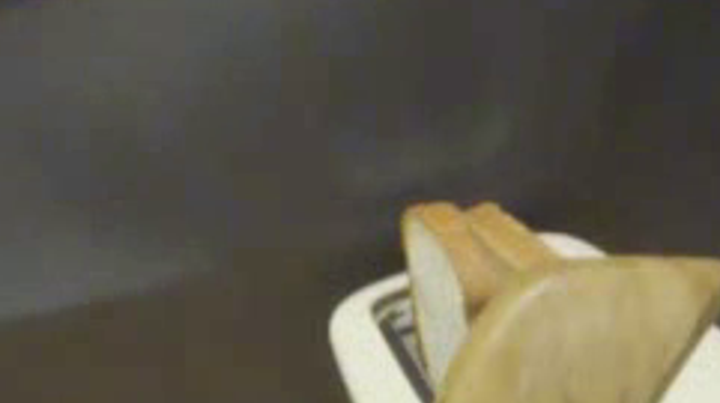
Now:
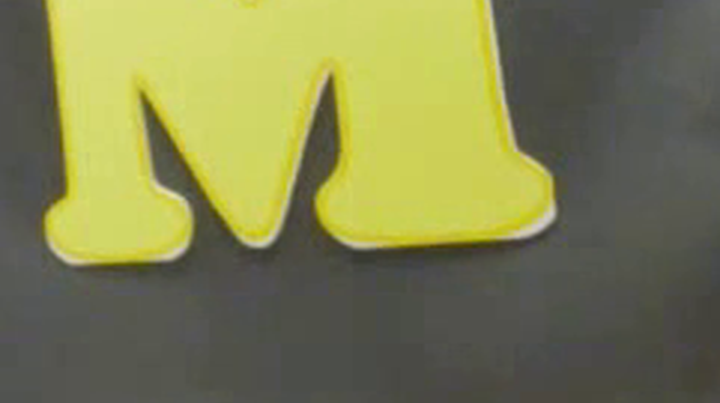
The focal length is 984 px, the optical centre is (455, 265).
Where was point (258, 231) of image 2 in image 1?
out of view
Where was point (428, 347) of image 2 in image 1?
[75, 113]
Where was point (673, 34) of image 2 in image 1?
out of view
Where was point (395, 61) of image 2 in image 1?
out of view
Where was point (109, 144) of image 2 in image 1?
out of view
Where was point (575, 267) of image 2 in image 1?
out of view
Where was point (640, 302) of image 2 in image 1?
out of view
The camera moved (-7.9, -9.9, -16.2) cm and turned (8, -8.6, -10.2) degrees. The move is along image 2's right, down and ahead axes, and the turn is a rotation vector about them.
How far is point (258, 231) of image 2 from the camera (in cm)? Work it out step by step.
Match in image 1: out of view, so can't triangulate
Depth by eye ≈ 60.3 cm
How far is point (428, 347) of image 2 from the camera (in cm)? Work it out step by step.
Match in image 1: (75, 113)
Lens distortion: too large to triangulate
Depth by eye ≈ 61.0 cm
